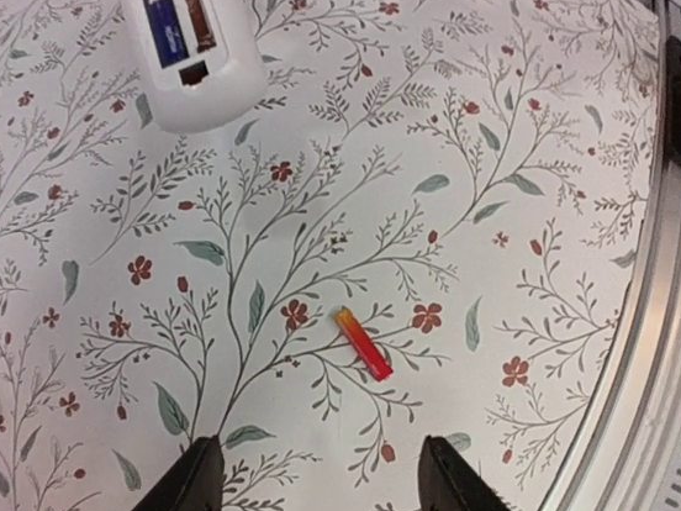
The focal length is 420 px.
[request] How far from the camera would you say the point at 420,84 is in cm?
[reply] 28.2 cm
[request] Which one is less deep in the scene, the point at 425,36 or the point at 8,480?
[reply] the point at 8,480
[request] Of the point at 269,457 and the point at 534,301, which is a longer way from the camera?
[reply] the point at 534,301
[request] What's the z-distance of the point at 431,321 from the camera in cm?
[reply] 23.1 cm
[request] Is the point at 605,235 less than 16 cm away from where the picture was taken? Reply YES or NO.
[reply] NO
